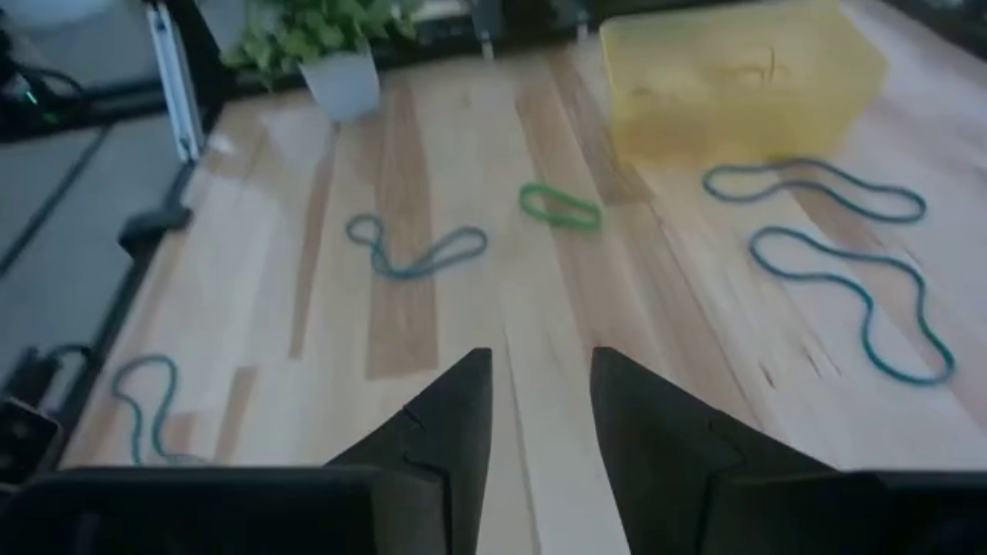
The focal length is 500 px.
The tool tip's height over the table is 6.5 in.
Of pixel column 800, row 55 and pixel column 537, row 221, pixel column 800, row 55 is higher.
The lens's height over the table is 10.3 in.
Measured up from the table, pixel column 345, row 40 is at 3.4 in.
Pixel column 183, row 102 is 1.5 in above the table.
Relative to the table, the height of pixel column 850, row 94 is 2.0 in.
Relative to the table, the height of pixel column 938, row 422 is 0.0 in.
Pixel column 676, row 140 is 0.8 in above the table.
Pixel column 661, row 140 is 0.8 in above the table.
